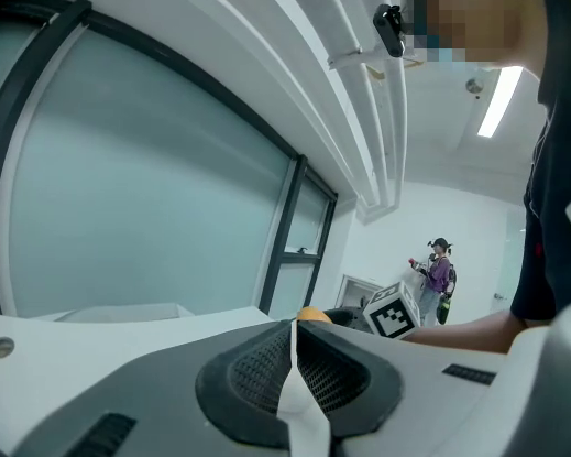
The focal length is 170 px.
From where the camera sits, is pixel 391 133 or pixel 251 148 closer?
pixel 251 148

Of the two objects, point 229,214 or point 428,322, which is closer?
point 229,214

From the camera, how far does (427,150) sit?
7.707ft

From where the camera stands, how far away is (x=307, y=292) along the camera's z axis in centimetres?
214.3

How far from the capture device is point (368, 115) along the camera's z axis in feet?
3.120

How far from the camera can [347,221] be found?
6.714 ft

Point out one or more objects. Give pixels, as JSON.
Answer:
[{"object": "food", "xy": [311, 314]}]

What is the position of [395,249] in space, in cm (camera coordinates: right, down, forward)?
(184.6, 33.5, 244.1)

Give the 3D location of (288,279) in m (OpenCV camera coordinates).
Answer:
(0.034, 0.559, 1.769)

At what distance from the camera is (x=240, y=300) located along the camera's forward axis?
1.255 m

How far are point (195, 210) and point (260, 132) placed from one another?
70.9 cm

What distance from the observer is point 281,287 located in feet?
5.522

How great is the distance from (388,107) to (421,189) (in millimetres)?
1487

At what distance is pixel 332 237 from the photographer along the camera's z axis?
6.928ft

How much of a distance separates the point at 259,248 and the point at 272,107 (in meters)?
1.003

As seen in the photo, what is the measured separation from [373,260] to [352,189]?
1.440 meters

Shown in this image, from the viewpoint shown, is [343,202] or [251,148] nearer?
[251,148]

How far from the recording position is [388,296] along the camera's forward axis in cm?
20.5
